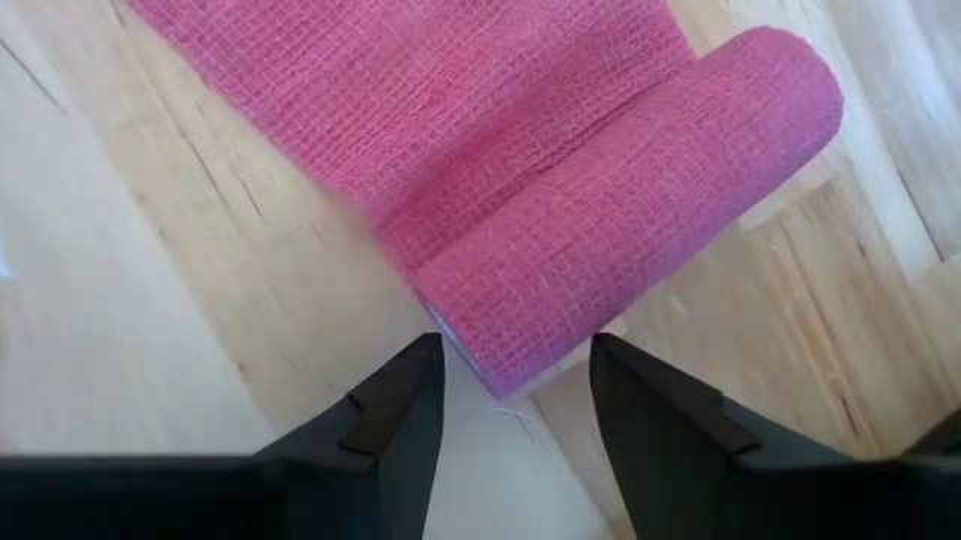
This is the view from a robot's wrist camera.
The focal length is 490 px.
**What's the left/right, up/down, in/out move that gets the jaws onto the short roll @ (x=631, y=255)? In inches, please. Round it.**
Using the gripper's own axes, the move from the fingertips to the short roll @ (x=631, y=255) is 1 inch to the right, 1 inch up and 0 inches back.

